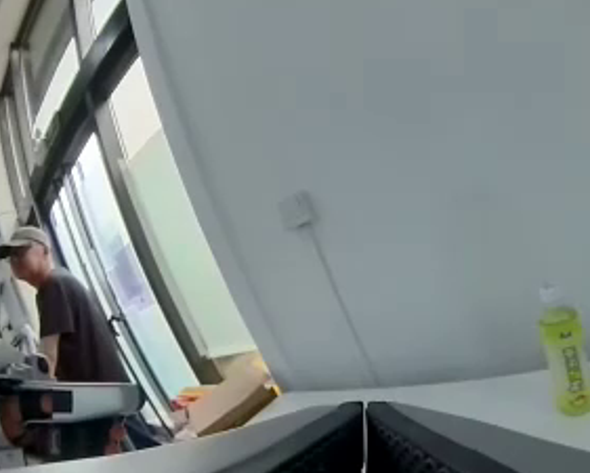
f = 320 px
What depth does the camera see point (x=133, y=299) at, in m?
about 2.204 m
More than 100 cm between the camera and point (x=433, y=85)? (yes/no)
no
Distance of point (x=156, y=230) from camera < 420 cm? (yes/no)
yes
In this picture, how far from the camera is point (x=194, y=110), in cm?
about 99.0 cm
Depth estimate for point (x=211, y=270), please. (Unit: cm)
about 162.6 cm
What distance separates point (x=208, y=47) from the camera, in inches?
about 35.8 in
